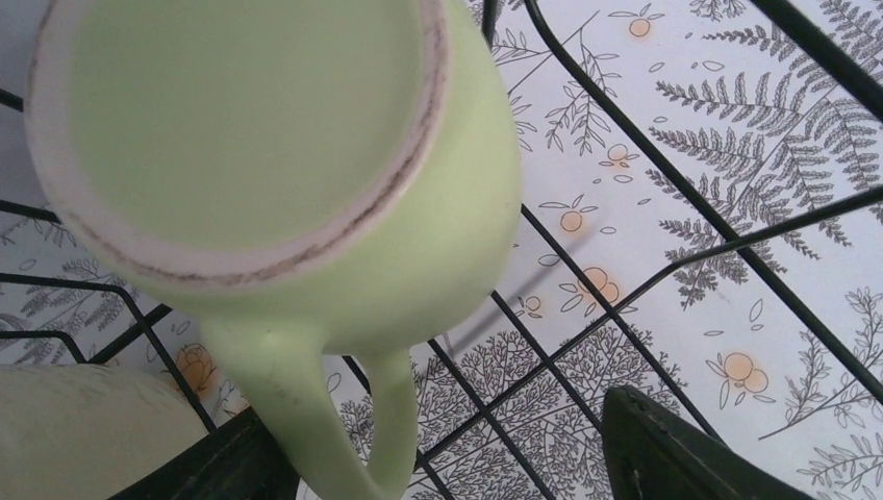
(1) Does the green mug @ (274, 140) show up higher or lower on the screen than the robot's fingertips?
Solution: higher
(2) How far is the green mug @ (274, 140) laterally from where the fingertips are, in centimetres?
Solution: 2.3 left
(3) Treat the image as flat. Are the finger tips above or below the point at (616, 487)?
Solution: above
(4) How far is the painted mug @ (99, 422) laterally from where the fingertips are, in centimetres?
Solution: 9.1 left
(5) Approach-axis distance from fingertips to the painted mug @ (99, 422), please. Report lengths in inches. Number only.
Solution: 0.5
